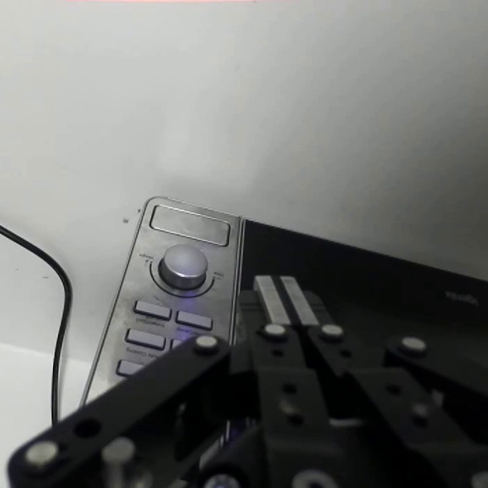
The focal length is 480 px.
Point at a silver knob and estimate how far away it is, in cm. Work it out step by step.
Position in the image: (183, 265)
Opposite edges: (159, 261), (206, 271)
Apparent span = √((206 − 159)² + (271 − 261)²) = 48 px
True span ≈ 3.2 cm
Distance from the camera = focal length × true span ÷ apparent span = 480 × 3.2 ÷ 48 = 32.0 cm
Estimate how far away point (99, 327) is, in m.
0.541
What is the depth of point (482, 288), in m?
0.381
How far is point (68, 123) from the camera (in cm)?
35.7
